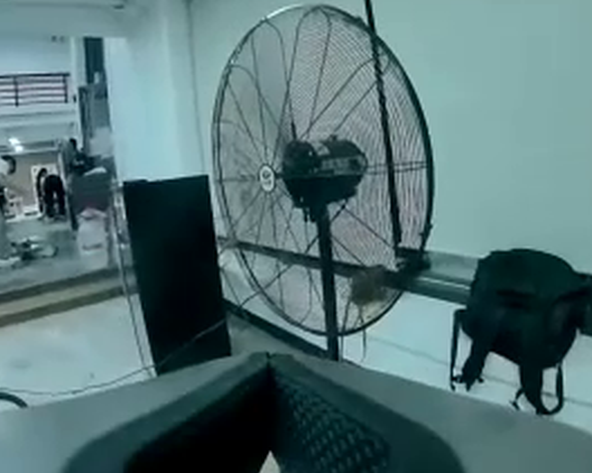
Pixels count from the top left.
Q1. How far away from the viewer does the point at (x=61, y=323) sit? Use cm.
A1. 244.4 centimetres

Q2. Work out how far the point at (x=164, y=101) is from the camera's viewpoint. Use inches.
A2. 108.2 inches

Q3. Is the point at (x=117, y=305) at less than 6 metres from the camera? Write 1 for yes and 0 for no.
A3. 1

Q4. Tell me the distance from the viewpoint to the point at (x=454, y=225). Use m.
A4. 1.410 metres

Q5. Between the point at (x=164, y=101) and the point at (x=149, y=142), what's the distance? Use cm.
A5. 62.2 centimetres

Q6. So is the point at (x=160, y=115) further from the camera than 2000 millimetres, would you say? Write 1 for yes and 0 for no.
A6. 1

